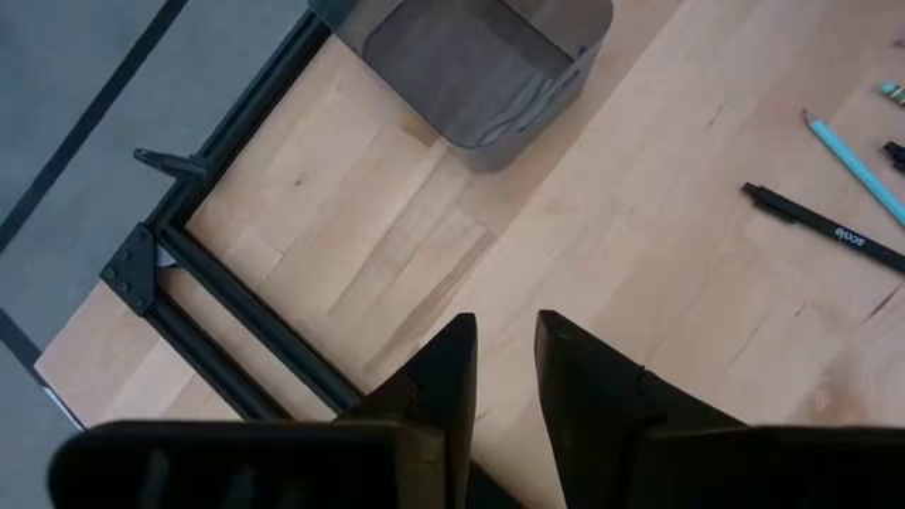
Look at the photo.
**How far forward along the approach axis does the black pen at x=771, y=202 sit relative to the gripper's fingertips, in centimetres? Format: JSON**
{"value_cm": 22.0}

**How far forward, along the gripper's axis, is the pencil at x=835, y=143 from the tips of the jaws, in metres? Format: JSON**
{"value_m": 0.235}

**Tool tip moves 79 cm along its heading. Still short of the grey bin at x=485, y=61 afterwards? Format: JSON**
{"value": false}

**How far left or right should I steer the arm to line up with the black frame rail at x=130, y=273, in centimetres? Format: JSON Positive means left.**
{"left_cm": 29.1}

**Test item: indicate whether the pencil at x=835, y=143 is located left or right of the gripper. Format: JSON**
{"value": "right"}

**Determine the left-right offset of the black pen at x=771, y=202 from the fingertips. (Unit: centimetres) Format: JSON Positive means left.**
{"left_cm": -21.2}

